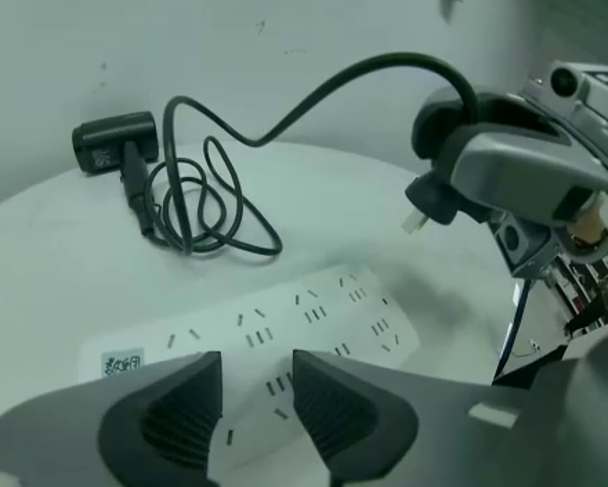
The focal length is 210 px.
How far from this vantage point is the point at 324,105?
434mm

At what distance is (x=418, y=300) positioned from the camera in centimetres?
22.8

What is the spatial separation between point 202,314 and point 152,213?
108mm

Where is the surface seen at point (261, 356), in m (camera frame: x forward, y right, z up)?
(0.115, -0.023, -0.069)

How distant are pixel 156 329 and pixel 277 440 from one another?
0.105 m

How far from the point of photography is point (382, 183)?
1.391 ft

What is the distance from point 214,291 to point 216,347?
0.167 ft

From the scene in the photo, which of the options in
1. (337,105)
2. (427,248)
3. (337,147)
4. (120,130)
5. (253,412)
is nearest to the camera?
(253,412)

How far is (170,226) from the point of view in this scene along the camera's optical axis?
163 millimetres

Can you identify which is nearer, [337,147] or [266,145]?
[266,145]

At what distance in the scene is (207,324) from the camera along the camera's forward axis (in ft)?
0.380

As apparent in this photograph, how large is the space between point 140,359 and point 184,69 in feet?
1.247

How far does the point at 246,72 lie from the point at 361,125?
0.353 meters

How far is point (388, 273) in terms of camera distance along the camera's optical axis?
0.795 feet

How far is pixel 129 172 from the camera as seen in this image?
0.177 meters

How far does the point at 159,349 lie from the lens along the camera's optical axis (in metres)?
0.104

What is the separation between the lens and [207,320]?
0.386 feet

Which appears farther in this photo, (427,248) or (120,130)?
(427,248)

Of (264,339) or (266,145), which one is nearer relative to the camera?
(264,339)

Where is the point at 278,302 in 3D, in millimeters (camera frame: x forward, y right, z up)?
(144, -17, -42)

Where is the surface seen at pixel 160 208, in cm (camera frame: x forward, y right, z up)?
(18.3, -14.7, 3.9)

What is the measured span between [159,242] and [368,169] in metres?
0.437

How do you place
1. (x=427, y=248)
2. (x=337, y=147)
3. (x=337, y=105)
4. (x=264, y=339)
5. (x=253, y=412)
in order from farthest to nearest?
(x=337, y=147) → (x=337, y=105) → (x=427, y=248) → (x=264, y=339) → (x=253, y=412)
